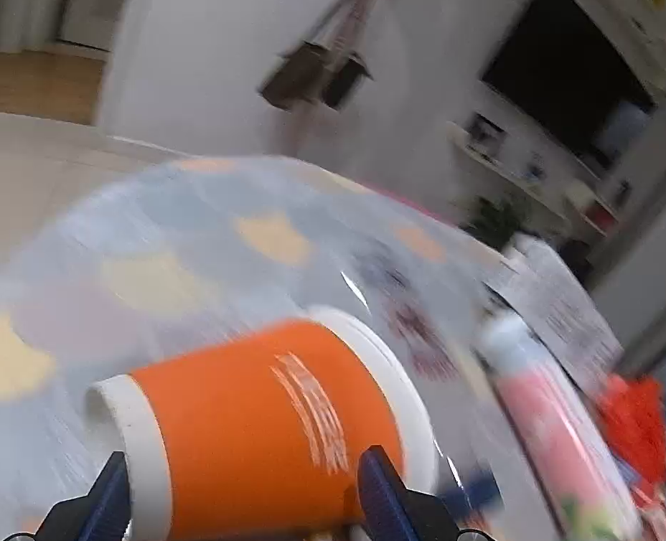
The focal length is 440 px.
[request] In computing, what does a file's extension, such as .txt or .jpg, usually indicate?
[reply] It usually indicates the file's type or format.
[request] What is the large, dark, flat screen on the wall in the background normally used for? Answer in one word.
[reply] Viewing
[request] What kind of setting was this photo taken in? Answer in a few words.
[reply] A room inside a home
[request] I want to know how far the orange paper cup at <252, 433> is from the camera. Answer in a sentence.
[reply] The distance from the camera to the orange paper cup at <252, 433> is 11.7 centimetres.
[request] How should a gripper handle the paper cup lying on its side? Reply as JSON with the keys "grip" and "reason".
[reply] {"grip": "gentle", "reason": "A paper cup is easily crushed"}
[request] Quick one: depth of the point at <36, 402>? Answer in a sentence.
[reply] Along the camera's viewing axis, the point at <36, 402> is 13.4 centimetres out.
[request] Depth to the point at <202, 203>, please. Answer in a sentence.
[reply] Relative to the camera, the point at <202, 203> sits at a depth of 27.3 centimetres.
